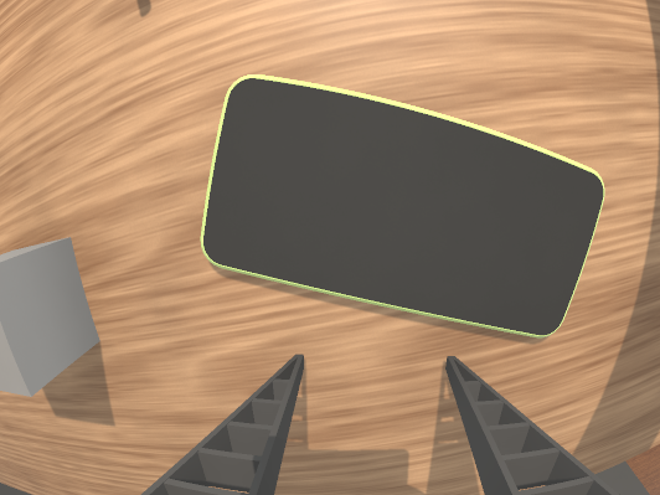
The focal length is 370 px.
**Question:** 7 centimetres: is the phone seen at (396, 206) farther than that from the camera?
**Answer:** yes

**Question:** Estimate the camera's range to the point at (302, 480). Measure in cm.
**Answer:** 17.5

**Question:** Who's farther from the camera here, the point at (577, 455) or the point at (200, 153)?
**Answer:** point at (577, 455)

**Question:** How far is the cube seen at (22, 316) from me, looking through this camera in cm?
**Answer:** 11.6

